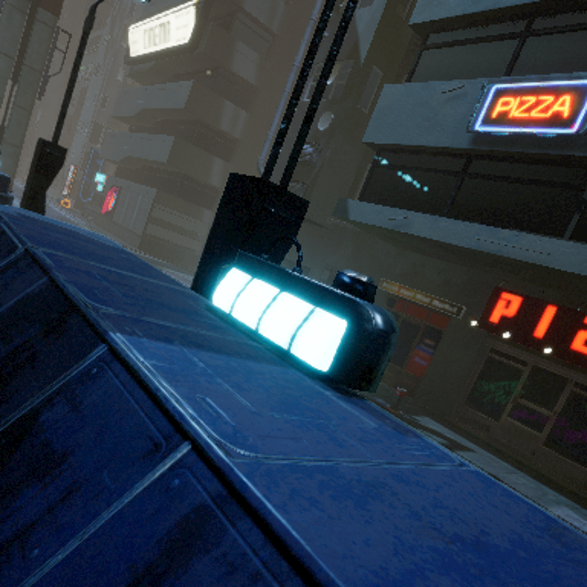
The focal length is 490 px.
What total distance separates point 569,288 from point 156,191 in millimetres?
22090

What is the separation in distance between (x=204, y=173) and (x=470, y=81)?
19.7 meters

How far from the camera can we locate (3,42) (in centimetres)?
2232

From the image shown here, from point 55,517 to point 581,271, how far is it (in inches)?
376

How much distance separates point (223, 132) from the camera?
96.7 ft

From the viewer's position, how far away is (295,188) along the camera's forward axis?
17035 mm

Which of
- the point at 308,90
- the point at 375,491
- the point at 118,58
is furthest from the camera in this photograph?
the point at 118,58

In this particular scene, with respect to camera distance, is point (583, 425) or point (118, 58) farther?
point (118, 58)

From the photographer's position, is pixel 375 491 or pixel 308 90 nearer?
pixel 375 491

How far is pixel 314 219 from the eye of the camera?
17.3 metres

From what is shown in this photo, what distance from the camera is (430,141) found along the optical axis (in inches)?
471

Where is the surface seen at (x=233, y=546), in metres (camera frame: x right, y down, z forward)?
(-0.12, 0.49, 0.89)

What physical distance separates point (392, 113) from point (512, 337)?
20.5 ft

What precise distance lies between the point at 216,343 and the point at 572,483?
11.6 meters

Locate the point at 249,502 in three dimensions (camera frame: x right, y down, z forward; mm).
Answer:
(-91, 429, 959)

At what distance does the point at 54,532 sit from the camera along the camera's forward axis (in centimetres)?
107

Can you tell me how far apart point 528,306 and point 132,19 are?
5086 centimetres

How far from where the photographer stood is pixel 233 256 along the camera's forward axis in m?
4.33

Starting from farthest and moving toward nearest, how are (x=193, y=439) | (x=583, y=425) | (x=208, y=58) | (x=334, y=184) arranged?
(x=208, y=58), (x=334, y=184), (x=583, y=425), (x=193, y=439)

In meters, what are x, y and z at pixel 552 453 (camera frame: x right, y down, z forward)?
(5.90, 3.71, 11.40)

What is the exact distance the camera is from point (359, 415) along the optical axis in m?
1.95

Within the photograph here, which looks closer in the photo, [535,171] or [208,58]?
[535,171]

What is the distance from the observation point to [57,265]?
8.44 feet
